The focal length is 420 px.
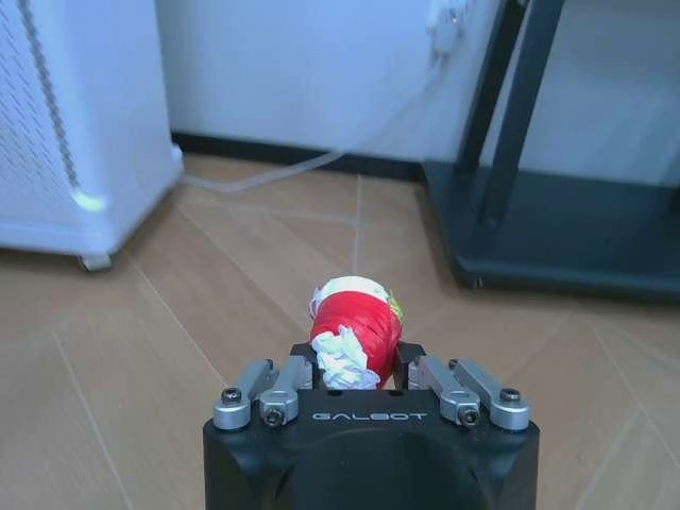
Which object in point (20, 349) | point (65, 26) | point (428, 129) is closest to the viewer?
point (65, 26)

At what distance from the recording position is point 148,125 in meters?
0.697

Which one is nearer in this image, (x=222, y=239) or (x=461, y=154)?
(x=222, y=239)

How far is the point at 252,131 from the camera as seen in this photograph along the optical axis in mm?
1019

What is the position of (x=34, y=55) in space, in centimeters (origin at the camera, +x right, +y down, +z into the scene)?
(-33.5, -22.7, 46.2)

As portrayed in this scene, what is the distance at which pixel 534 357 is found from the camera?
1.982 ft

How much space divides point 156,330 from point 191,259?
0.171 m

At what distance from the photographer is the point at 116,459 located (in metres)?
0.422

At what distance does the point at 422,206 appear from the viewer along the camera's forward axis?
0.944 metres

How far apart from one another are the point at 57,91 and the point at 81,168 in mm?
96

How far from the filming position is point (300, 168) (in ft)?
3.435

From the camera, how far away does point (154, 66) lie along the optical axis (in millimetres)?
694

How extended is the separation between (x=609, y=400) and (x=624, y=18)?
2.474ft

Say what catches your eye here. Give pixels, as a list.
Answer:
- red-and-white scrap [355, 326]

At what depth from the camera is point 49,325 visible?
0.557 meters

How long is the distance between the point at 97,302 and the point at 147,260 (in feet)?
0.376

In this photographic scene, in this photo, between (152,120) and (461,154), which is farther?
(461,154)

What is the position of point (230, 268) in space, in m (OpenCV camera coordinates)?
(-0.177, 0.017, 0.702)
